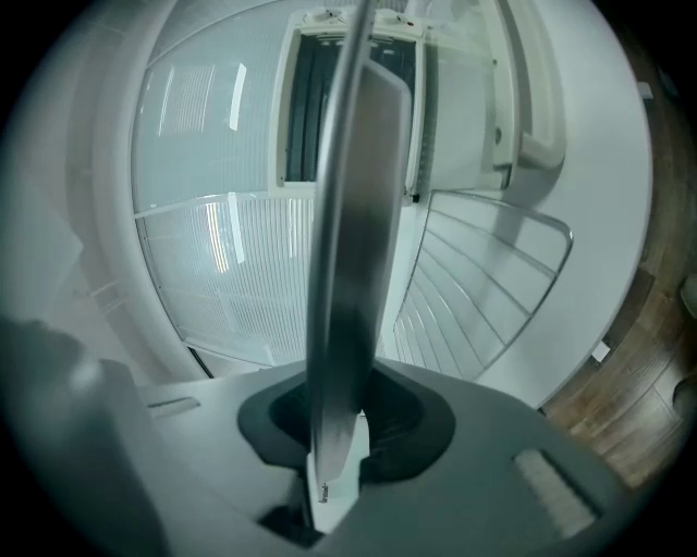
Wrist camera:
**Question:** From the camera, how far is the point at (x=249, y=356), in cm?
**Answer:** 98.0

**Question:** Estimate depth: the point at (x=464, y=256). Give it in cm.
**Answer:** 16.0

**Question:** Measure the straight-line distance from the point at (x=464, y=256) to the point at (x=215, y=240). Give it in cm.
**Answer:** 91.0

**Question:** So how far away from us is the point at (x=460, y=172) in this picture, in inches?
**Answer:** 6.1

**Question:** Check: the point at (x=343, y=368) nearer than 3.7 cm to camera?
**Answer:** No.

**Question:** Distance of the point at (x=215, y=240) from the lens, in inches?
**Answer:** 24.9

